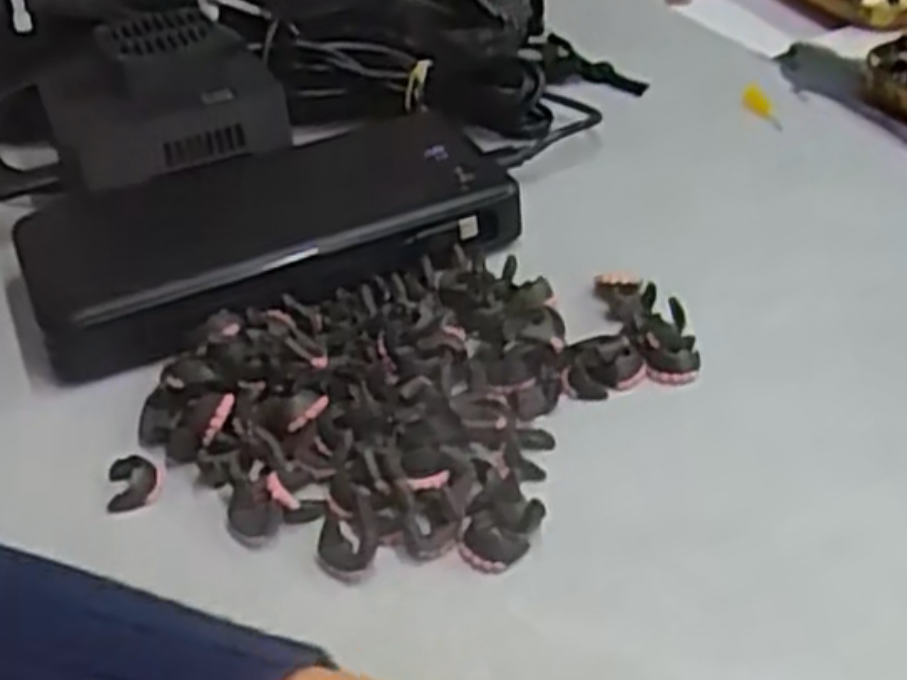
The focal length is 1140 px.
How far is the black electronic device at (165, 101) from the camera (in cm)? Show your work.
Endpoints: (51, 132), (275, 77)
True size ≈ 8.6 cm
Size in the image = √((275 − 51)² + (132 − 77)²) = 231 px
Depth = focal length × true size / size in the image = 1140 × 8.6 / 231 = 42.4 cm
